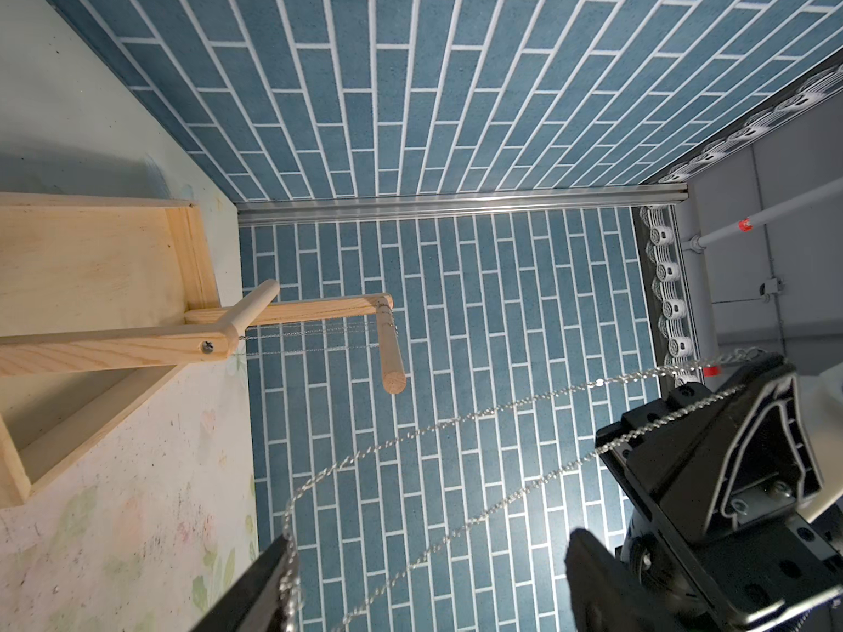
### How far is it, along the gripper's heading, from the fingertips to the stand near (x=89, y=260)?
0.232 m

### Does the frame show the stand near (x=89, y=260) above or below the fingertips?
above

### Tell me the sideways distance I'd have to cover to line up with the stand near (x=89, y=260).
0.282 m to the left

